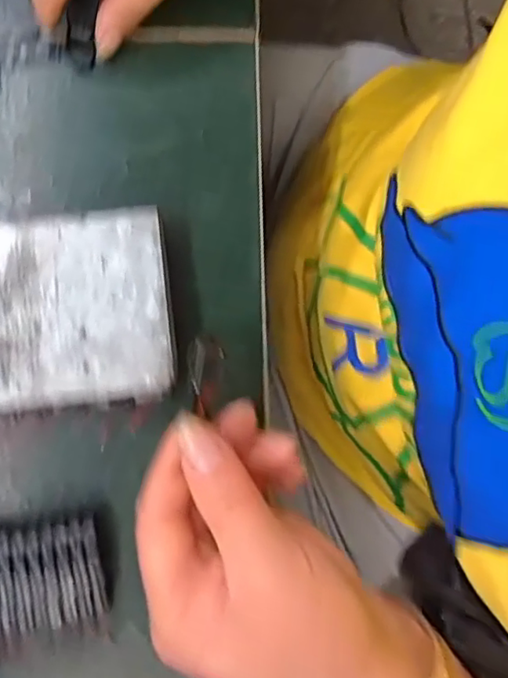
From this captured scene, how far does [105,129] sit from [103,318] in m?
0.102

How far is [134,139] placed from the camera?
280mm

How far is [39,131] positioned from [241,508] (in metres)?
0.200

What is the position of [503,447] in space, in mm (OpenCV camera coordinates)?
(91, 34, 248)

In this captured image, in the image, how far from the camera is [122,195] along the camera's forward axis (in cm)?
28.3

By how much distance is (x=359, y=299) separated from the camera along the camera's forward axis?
0.335 meters

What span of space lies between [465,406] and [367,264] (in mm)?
98

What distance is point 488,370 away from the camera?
252mm

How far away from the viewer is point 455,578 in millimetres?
302

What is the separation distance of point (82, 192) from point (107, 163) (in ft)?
0.066

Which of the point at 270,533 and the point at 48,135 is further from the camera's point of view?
the point at 48,135

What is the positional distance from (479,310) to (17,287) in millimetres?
197

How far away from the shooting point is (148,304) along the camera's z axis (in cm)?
25.9

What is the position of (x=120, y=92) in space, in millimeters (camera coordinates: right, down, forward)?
(-71, -130, 274)

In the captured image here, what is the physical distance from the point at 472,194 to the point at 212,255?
0.396ft

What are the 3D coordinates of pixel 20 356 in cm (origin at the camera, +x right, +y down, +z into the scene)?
(-10.4, 0.6, 25.2)

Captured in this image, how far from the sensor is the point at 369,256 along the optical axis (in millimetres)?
328

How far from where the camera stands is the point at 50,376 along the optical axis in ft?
0.833

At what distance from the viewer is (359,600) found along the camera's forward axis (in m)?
0.243
